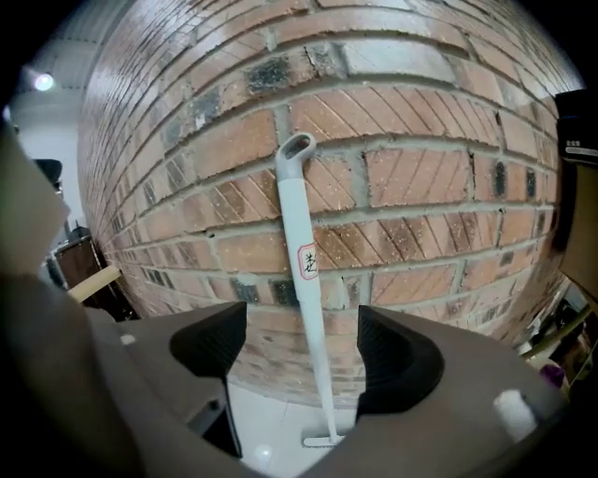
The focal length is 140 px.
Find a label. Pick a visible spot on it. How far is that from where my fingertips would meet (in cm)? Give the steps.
Where the fingertips would meet: at (293, 303), depth ≈ 10.7 cm
Label: at (306, 254), depth ≈ 11.0 cm
Forward = object depth - fingertip depth = 11.0 - 10.7 = 0.3 cm
Right of the fingertips ≈ 1.0 cm
Down from the fingertips ≈ -3.9 cm
Distance = sqrt(forward^2 + right^2 + down^2) = sqrt(0.3^2 + 1.0^2 + (-3.9)^2) = 4.0 cm
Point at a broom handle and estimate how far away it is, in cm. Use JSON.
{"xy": [300, 147], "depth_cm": 10.5}
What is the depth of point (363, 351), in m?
0.074
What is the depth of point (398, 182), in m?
0.103
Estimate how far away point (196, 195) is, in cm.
14.9
